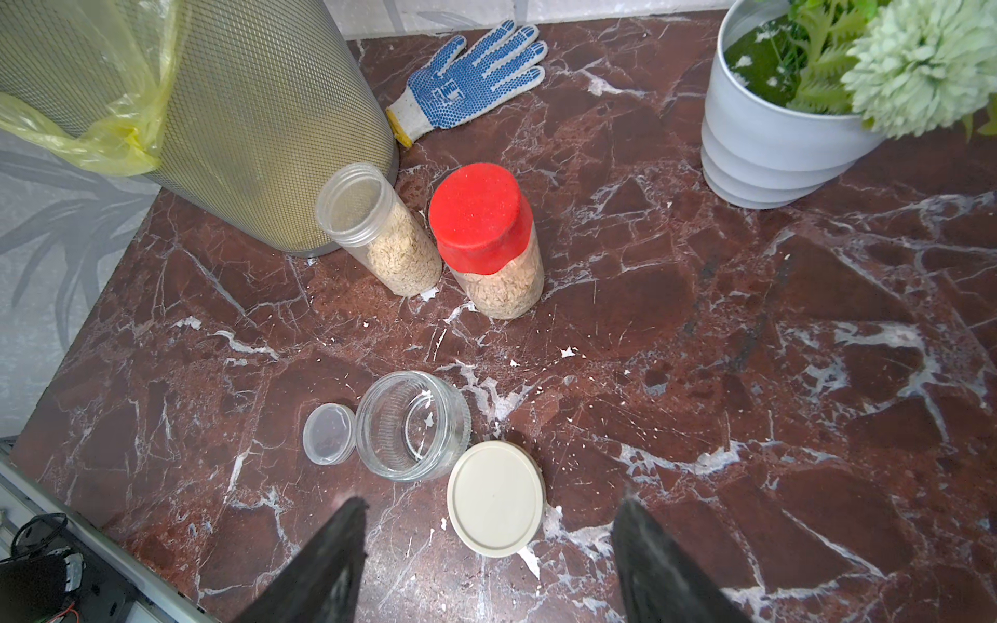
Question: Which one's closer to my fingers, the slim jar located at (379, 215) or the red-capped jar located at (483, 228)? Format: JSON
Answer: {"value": "red-capped jar"}

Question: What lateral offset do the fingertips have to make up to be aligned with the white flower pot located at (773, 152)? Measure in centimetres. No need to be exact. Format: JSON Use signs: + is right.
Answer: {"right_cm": 19}

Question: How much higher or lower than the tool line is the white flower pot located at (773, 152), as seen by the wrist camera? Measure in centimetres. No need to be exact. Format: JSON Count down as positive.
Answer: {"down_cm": -7}

